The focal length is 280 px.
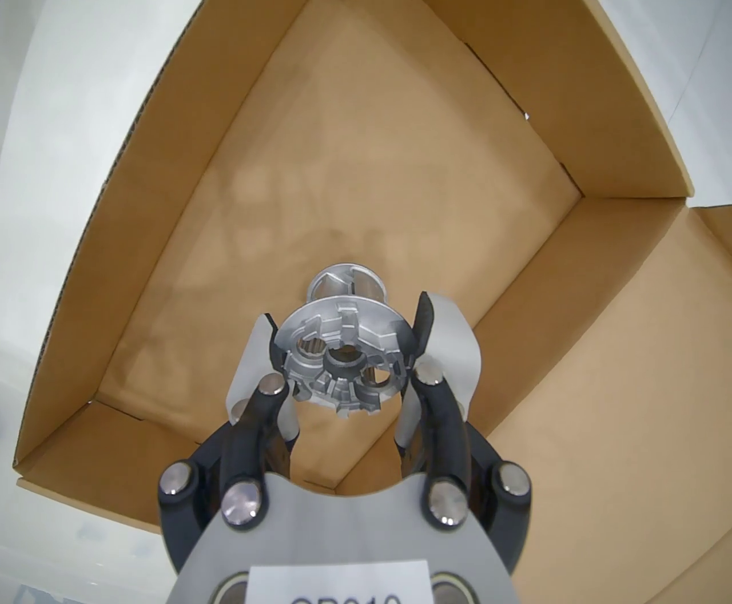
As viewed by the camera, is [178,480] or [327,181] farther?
[327,181]

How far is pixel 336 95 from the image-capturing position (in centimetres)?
15.1

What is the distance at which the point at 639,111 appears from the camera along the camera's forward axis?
0.11 meters

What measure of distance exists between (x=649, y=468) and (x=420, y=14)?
30.9cm

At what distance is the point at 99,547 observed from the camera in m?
0.23

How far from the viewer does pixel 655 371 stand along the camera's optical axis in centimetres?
14.9

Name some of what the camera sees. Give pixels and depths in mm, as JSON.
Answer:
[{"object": "silver flanged hub", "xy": [348, 354], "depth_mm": 112}]

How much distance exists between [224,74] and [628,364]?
0.822 ft

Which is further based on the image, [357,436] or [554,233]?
[357,436]

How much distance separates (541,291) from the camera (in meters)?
0.18

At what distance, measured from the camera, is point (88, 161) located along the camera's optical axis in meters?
0.14

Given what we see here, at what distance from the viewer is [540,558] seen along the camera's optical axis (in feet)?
0.58

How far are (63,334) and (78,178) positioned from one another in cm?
9.8

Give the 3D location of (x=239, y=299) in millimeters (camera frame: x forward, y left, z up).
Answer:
(181, 78, -2)

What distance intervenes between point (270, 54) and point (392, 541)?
0.636 feet

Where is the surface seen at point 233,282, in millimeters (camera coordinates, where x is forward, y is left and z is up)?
(177, 81, 10)

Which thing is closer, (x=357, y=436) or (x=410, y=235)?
(x=410, y=235)

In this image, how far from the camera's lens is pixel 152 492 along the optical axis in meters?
0.16
